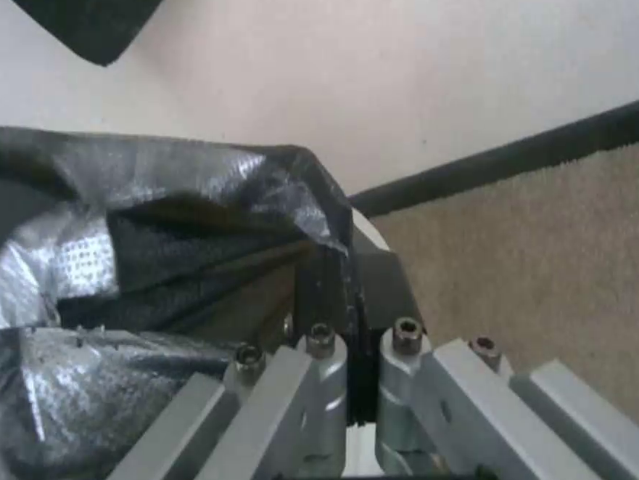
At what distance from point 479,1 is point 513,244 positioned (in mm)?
272

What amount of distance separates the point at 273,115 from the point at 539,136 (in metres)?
0.380

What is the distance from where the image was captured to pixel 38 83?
41.9cm

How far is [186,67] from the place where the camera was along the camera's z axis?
41.8 cm

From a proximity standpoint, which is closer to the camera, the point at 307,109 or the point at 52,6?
the point at 52,6

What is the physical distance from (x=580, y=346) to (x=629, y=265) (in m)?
0.104

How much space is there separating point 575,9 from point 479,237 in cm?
24.9

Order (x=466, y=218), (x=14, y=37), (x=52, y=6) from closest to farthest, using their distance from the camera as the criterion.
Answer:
(x=52, y=6) → (x=14, y=37) → (x=466, y=218)

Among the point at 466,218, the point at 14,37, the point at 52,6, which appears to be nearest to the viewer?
the point at 52,6

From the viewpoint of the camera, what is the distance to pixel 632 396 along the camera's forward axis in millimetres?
411

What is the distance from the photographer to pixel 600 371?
1.410ft

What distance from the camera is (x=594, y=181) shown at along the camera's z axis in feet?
1.647

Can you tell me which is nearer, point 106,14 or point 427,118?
point 106,14

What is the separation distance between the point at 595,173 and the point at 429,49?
0.986ft

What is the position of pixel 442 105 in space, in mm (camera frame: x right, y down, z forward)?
(163, -134, 471)

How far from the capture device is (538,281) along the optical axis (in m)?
0.490

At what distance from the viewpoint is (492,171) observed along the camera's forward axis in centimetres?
55.0

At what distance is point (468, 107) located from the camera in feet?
1.555

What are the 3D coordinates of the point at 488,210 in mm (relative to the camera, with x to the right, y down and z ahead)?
(262, -34, 549)

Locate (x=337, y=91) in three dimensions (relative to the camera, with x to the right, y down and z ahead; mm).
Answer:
(23, -143, 450)

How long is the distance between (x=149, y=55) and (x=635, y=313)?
63.2 cm

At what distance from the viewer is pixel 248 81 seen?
43.6cm

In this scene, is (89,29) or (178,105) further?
(178,105)
